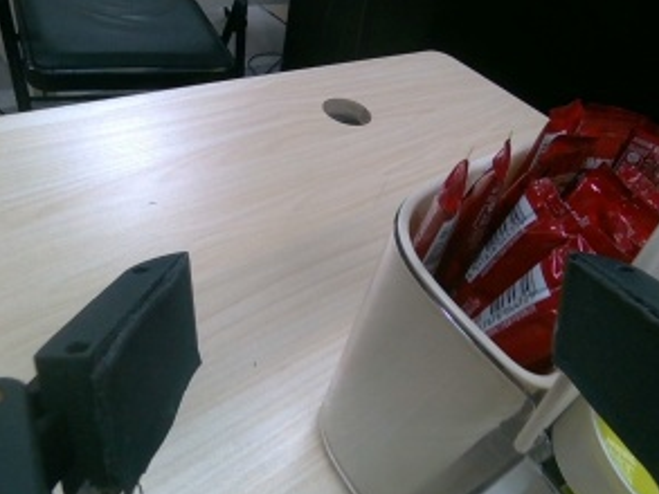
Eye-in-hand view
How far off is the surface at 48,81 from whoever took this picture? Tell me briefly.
Close to 34.1 inches.
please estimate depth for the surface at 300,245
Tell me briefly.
Close to 13.1 inches.
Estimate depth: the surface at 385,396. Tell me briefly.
Looks like 6.8 inches.
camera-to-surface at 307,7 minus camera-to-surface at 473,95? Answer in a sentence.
The surface at 307,7 sits 35.8 inches further back.
